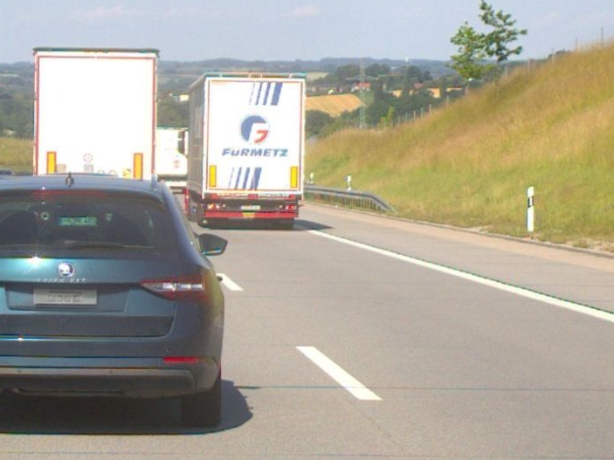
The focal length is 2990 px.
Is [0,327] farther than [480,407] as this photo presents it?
No

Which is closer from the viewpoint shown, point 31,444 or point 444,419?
point 31,444

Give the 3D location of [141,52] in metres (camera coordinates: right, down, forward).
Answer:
(-3.37, -3.59, 60.95)

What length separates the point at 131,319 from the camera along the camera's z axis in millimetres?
15068

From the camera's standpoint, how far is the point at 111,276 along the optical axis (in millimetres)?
15124

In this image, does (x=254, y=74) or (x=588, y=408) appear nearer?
(x=588, y=408)

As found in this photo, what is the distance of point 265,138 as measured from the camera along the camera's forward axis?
245 ft

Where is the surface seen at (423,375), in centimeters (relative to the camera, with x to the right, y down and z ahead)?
(86, 107, 2224)

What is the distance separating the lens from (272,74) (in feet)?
245

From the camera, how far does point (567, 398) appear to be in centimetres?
2029

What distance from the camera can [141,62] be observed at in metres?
61.1

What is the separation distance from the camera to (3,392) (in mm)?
15055

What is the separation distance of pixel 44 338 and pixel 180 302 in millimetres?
716

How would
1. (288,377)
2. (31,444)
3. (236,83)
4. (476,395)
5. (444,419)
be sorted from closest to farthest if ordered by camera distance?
(31,444) → (444,419) → (476,395) → (288,377) → (236,83)

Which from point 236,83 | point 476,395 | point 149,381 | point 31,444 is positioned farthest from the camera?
point 236,83

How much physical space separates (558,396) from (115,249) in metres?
5.67

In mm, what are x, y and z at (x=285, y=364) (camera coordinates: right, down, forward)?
(-171, 1038, 23224)

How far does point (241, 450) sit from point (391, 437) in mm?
1283

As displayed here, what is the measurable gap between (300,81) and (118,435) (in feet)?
190

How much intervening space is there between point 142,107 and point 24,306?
46125 mm

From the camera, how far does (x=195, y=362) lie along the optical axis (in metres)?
15.2

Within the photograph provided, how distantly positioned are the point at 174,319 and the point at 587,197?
6170 cm

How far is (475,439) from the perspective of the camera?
17010mm
